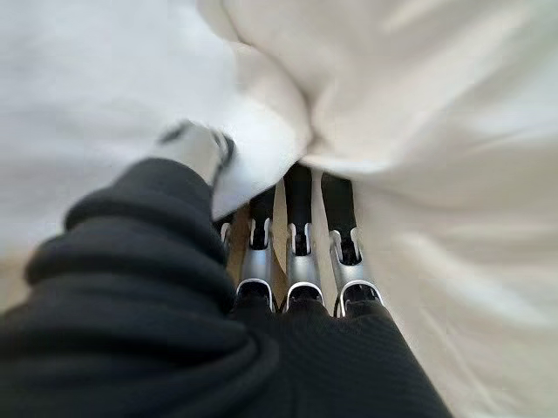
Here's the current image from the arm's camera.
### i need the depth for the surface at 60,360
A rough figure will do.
4 cm

